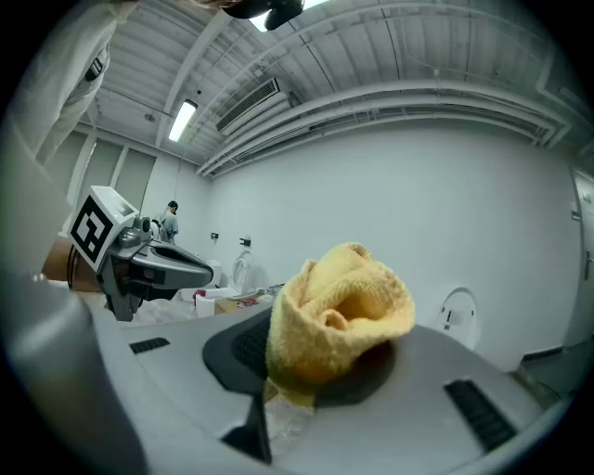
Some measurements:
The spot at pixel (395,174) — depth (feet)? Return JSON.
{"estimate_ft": 3.4}
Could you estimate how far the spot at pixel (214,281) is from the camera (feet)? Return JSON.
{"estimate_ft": 6.6}
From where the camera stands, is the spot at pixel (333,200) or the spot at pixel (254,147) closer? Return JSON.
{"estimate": "spot at pixel (333,200)"}
